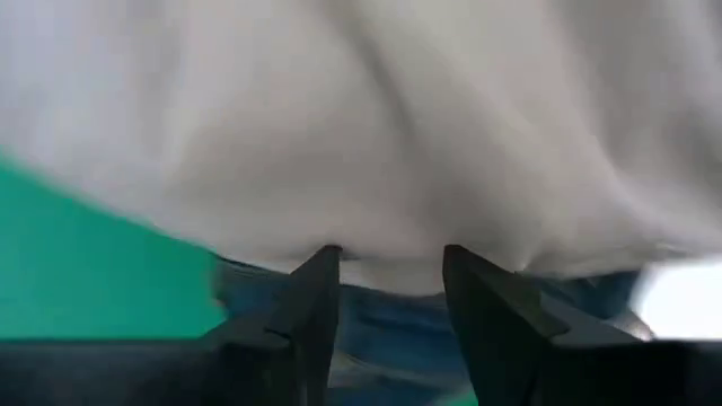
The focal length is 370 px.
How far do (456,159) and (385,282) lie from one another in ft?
0.141

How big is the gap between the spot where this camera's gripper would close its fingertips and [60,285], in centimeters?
21.2

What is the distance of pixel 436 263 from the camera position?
0.110m

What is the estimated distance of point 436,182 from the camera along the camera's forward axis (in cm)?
10.1

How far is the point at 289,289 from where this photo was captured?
74 mm

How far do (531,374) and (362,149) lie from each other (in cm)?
6.4

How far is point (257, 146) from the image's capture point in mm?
94

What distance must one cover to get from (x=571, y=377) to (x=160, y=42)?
0.384 feet

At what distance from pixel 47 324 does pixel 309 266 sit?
216 mm

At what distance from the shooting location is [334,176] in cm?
10.1

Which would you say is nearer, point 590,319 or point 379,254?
point 590,319

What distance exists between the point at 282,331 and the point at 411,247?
57 millimetres

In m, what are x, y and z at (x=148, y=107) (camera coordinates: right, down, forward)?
(-0.057, -0.026, 0.096)

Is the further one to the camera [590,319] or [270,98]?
[270,98]

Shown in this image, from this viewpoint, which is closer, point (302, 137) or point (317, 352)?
point (317, 352)

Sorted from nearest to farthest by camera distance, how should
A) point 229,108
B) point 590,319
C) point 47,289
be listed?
point 590,319 → point 229,108 → point 47,289

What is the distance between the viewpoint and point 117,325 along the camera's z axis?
8.51 inches

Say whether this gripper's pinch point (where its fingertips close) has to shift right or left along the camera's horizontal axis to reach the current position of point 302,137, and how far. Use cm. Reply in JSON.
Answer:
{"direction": "left", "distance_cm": 2.6}

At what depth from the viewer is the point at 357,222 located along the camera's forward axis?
4.09 inches

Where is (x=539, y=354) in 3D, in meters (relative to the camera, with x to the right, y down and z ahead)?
(0.030, 0.025, 0.061)

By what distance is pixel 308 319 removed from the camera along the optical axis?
6.3 centimetres

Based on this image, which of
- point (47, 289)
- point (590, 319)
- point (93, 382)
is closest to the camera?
point (93, 382)

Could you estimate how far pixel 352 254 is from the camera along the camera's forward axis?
0.106m

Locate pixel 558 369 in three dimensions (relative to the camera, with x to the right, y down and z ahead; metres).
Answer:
(0.031, 0.026, 0.056)

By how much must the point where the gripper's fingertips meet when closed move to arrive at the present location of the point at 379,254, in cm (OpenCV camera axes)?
(-0.5, -0.4, -0.2)

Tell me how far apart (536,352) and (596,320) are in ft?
0.040

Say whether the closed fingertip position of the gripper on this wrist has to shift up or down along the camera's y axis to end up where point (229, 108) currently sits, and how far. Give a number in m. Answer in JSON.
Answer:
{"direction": "up", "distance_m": 0.043}
